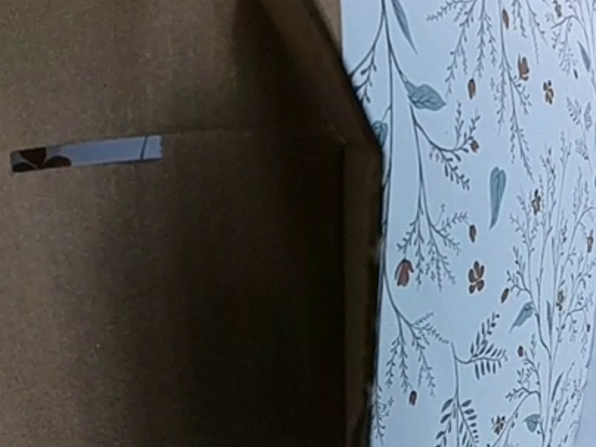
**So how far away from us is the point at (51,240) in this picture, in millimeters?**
~92 millimeters

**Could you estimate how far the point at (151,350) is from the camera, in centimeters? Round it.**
~10 centimeters

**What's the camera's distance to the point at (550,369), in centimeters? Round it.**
~32 centimeters

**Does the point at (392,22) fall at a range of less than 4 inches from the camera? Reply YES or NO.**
NO

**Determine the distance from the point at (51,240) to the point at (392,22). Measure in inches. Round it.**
~6 inches

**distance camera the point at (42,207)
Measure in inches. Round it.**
~4 inches

